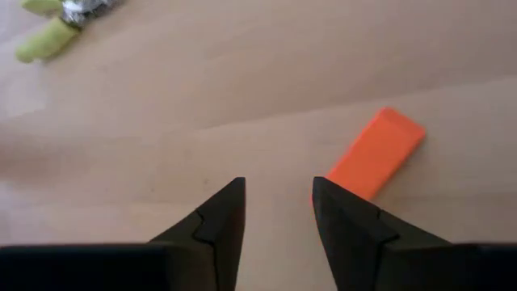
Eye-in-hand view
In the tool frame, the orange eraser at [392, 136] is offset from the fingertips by 5 centimetres right, 2 centimetres up and 1 centimetre forward.
